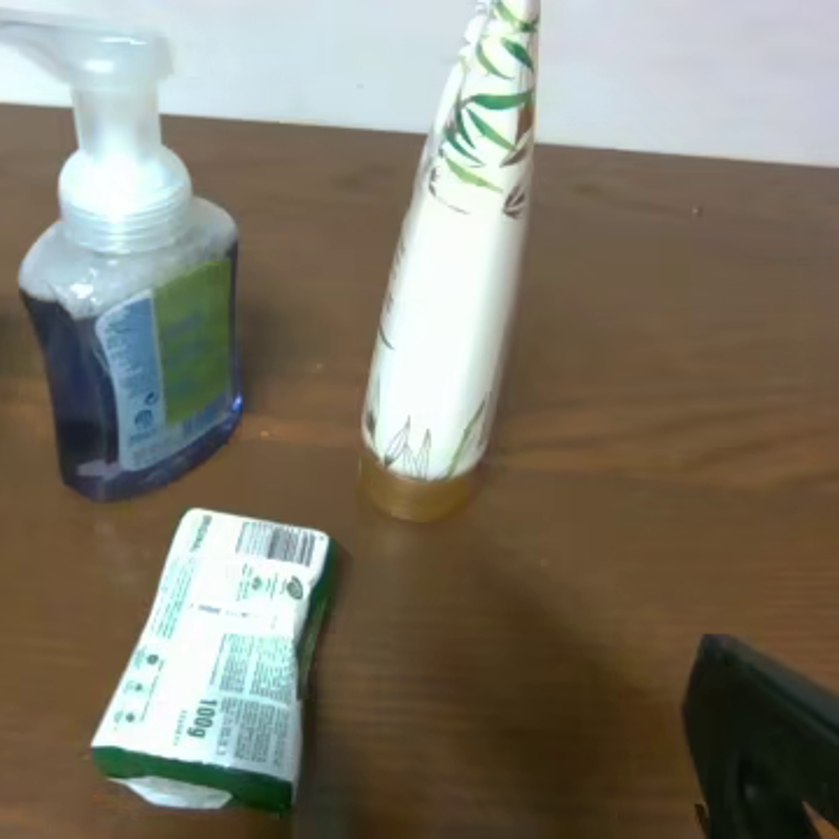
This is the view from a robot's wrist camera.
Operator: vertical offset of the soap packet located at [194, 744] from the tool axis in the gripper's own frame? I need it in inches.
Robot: In the gripper frame, the vertical correction needed to align with the soap packet located at [194, 744] is 3.6 inches down.
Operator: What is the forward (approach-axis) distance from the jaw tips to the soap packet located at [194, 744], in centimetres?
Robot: Along the tool axis, the soap packet located at [194, 744] sits beyond the tool tip by 7.3 centimetres.
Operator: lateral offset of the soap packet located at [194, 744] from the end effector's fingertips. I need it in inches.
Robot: The TCP must translate sideways to align with the soap packet located at [194, 744], by 1.2 inches left.
